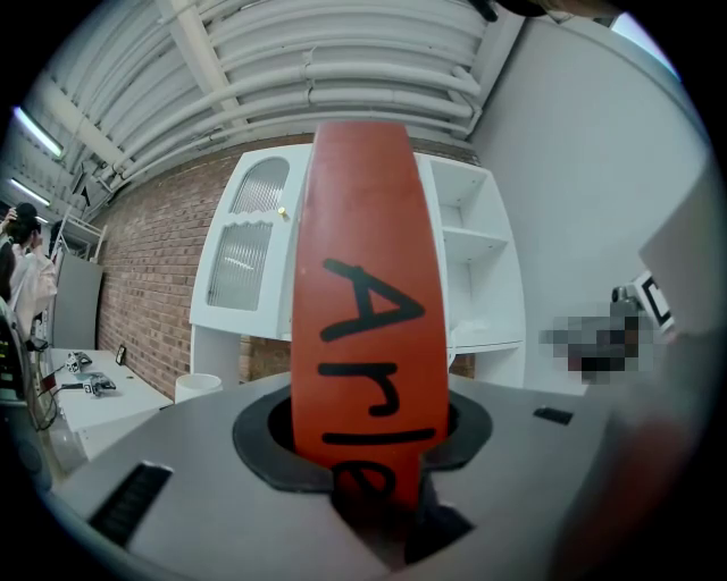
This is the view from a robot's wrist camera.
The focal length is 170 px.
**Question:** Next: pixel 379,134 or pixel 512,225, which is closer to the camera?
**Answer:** Looks like pixel 379,134.

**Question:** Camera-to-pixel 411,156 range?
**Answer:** It's roughly 6.9 cm from the lens.

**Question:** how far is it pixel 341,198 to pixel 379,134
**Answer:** Approximately 5.1 cm.

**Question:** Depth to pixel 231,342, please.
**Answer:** Estimated at 52.2 cm.

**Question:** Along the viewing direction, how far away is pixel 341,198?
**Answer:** It's roughly 6.2 cm from the lens.

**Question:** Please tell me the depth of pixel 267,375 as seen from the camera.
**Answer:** About 61.9 cm.

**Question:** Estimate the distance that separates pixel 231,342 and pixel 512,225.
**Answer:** The distance is about 143.1 cm.

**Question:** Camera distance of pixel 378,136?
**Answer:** Maybe 7.2 cm.

